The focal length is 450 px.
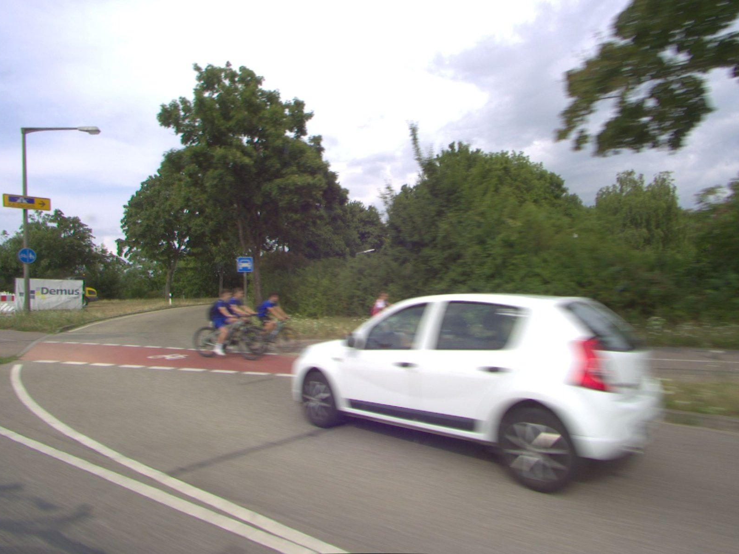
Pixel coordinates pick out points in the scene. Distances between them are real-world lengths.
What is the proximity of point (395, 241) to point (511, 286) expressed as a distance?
5081 millimetres

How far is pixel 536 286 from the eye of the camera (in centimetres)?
1375

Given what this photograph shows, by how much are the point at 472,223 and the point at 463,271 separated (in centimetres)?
188

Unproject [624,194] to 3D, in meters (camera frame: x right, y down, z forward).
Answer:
(21.15, -6.63, 37.69)

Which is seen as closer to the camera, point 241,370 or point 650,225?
point 241,370

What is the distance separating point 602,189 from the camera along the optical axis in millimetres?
39782

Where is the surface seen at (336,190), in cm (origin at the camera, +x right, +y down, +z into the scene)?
(-165, -410, 2243)

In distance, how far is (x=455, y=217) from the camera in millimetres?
14144

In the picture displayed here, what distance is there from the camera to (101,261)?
2189 inches

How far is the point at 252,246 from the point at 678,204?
1315 inches

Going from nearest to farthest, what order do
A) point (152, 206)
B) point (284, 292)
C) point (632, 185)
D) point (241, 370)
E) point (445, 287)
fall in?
1. point (241, 370)
2. point (445, 287)
3. point (284, 292)
4. point (632, 185)
5. point (152, 206)

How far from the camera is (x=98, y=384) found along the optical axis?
7547mm

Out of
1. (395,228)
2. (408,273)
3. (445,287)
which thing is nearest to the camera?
(445,287)

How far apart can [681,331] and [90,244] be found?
5799 cm

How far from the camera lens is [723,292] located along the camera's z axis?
12.7m

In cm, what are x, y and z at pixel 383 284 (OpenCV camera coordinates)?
(61, 31, 1943)

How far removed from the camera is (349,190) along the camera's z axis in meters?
23.2

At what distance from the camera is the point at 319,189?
19.5 meters

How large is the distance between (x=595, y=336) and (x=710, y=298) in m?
11.2

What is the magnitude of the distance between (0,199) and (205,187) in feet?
26.2

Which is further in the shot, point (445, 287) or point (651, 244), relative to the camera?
point (651, 244)

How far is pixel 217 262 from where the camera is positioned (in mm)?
70834

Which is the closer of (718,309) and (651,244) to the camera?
(718,309)
